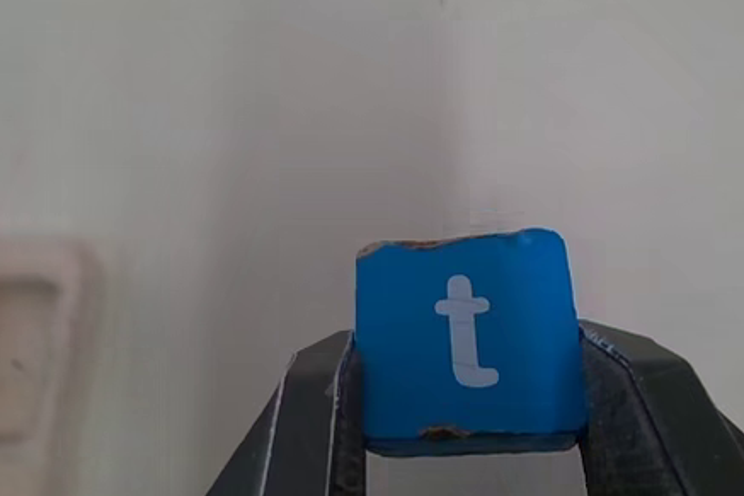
Jaw opening for the blue block in m? Just the number. 0.030
